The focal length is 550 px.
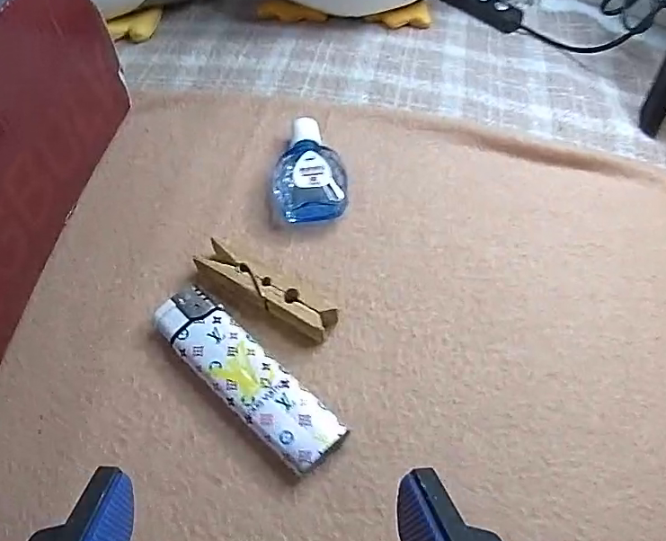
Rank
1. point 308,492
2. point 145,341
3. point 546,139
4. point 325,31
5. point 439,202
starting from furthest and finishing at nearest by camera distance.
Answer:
point 325,31, point 546,139, point 439,202, point 145,341, point 308,492

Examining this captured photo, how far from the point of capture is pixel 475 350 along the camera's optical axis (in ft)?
0.65

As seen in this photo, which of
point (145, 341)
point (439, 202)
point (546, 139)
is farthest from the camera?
point (546, 139)

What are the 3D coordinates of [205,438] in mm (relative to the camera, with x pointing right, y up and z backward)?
(-44, -58, -181)

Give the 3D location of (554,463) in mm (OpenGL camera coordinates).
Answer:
(79, -65, -176)

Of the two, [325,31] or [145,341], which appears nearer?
[145,341]

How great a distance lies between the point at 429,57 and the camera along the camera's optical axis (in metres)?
0.30

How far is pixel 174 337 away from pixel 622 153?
236 mm

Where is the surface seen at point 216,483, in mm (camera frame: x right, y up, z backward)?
(-38, -71, -172)

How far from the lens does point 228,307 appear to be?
209 millimetres

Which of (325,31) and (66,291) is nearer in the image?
(66,291)

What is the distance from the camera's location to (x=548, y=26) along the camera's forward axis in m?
0.32

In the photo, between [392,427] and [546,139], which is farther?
[546,139]

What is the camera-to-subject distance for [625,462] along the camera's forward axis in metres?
0.17

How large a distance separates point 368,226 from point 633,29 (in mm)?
213

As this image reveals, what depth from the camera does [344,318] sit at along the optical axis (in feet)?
0.68

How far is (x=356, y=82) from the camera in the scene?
0.941ft

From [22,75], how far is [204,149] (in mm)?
96

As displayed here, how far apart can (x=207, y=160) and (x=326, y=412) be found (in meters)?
0.14

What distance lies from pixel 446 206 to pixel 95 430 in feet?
0.55

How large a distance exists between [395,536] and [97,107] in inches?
8.91

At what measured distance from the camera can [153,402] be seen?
188 mm

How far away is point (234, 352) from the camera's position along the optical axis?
188mm
